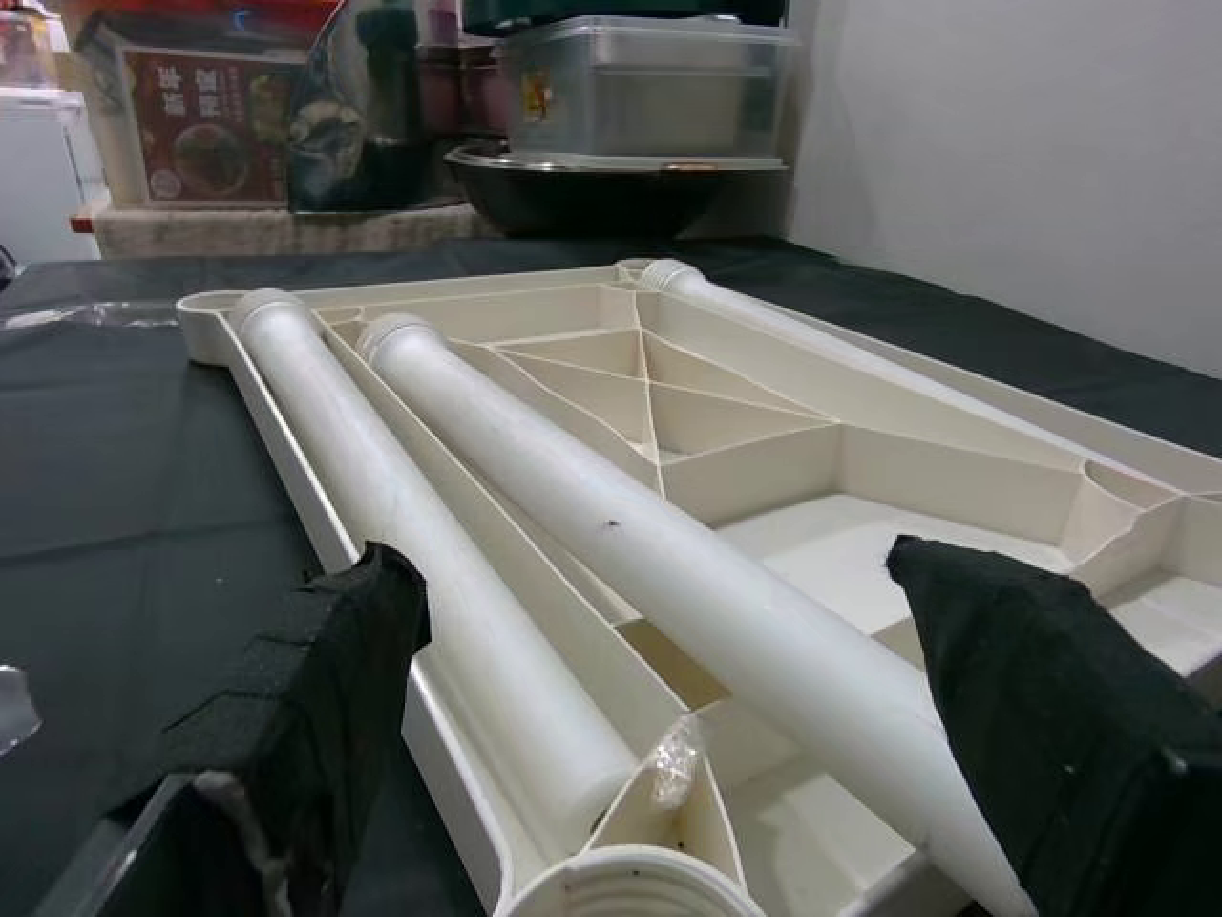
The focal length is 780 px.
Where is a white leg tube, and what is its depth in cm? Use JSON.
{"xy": [833, 688], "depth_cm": 17.3}
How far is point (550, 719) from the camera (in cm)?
16.8
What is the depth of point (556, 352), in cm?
45.4
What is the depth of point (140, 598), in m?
0.270
